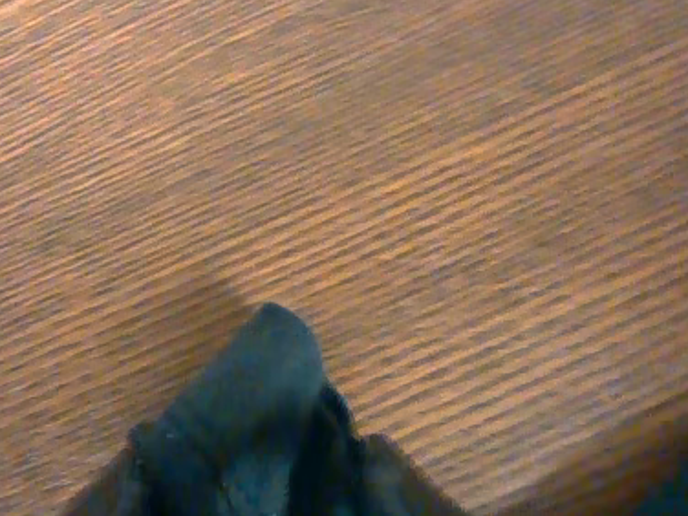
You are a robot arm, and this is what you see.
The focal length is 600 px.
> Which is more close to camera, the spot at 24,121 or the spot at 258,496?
the spot at 258,496
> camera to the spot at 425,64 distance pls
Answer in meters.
approx. 0.117 m
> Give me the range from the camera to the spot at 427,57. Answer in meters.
approx. 0.118 m
